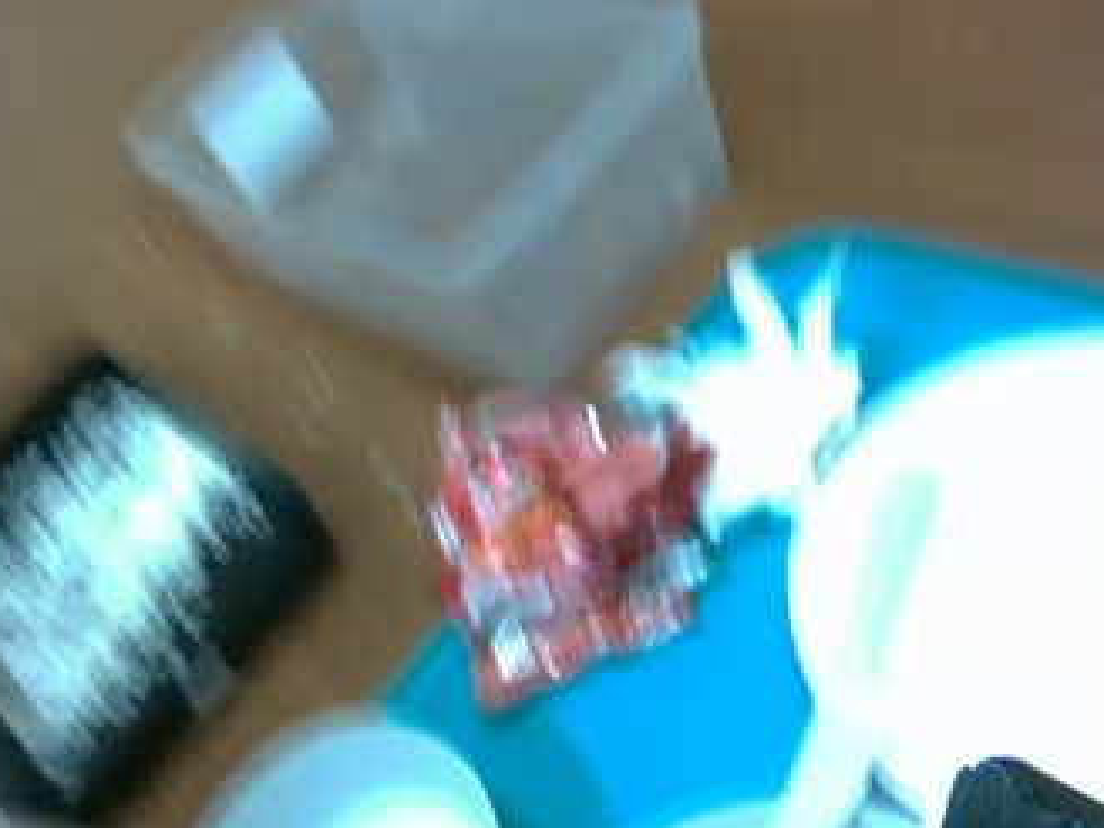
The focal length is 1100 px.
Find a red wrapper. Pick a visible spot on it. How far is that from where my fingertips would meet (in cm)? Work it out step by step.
Where the fingertips would meet: at (429, 813), depth ≈ 9.5 cm
Red wrapper: at (563, 496), depth ≈ 42.7 cm
Ahead = object depth − fingertip depth = 42.7 − 9.5 = 33.2 cm
Right of the fingertips ≈ 5.2 cm
Down from the fingertips ≈ -0.2 cm
Total distance = √(ahead² + right² + down²) = √(33.2² + 5.2² + (-0.2)²) = 33.6 cm
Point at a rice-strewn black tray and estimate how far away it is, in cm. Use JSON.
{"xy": [92, 580], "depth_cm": 57.2}
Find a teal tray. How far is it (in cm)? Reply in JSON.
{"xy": [661, 742], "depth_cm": 38.2}
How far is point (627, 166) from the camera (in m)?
0.48
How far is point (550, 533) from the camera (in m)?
0.43
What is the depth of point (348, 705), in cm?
45.5
